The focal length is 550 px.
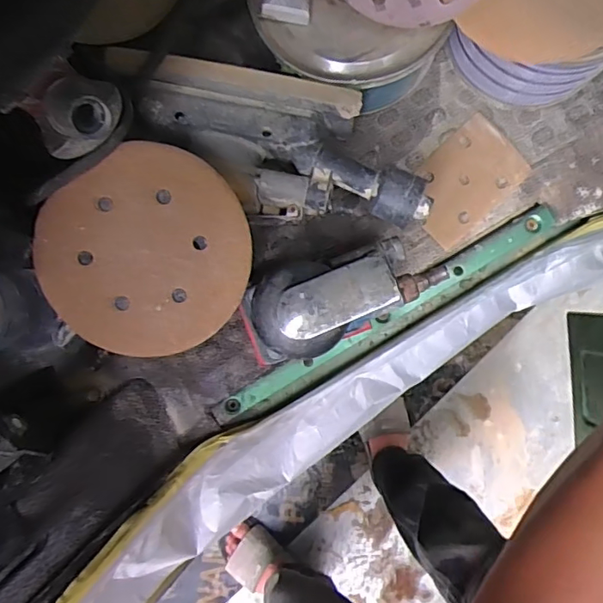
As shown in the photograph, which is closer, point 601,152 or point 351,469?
point 601,152

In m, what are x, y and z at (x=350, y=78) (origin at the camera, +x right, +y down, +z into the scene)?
(0.036, -0.163, 0.399)

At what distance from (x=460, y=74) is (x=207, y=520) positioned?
0.426 metres

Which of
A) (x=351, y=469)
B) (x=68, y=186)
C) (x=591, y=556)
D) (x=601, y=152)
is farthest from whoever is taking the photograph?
(x=351, y=469)

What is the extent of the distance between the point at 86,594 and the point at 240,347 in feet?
0.676

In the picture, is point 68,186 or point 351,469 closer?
point 68,186

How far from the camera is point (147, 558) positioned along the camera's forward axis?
1.326 ft

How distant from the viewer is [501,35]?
0.375 meters

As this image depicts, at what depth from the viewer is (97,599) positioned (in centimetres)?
37.0

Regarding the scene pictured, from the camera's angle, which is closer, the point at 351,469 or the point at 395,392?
the point at 395,392

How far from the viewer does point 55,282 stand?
0.377m

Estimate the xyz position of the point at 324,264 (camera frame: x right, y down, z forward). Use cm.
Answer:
(1.6, -2.6, 38.4)

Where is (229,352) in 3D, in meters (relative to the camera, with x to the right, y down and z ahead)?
(-0.061, 0.043, 0.463)

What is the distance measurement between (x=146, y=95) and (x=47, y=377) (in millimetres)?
246

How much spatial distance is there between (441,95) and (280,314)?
9.68 inches

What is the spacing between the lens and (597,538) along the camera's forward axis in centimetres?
24.2

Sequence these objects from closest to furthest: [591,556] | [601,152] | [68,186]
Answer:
[591,556]
[68,186]
[601,152]

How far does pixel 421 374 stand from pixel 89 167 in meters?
0.326

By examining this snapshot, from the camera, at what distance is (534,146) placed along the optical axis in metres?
0.462

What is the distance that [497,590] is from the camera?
0.806ft

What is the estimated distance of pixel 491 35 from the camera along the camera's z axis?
37.5 centimetres

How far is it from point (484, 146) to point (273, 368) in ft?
0.843

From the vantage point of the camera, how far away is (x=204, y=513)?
1.453 feet
